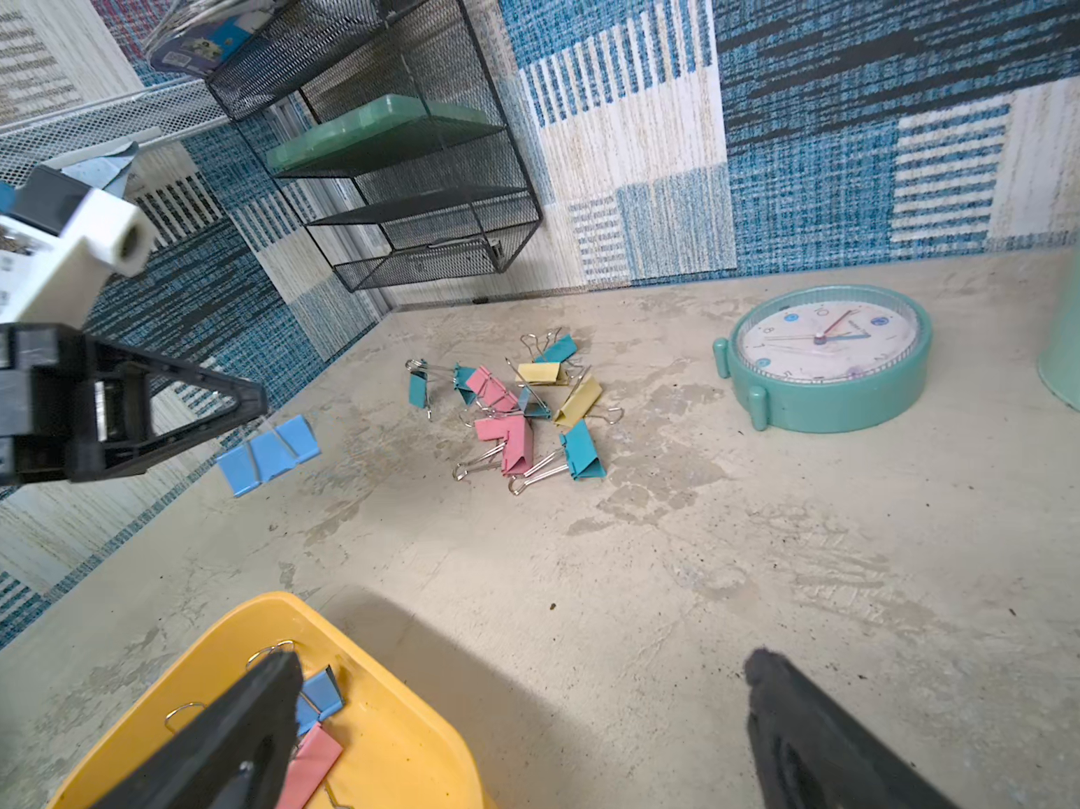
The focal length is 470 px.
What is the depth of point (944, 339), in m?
0.353
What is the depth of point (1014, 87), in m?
0.369
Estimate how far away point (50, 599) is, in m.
0.590
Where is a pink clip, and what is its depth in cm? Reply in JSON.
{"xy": [317, 752], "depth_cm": 27.6}
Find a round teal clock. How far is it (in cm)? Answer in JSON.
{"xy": [821, 356], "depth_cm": 33.7}
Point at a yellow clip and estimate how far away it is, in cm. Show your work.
Pixel: (583, 397)
Edges: (561, 426), (596, 380)
Size in pixels = √((596 - 561)² + (426 - 380)²) = 58 px
Actual size ≈ 5.6 cm
Depth = focal length · actual size / size in pixels = 470 · 5.6 / 58 = 45.4 cm
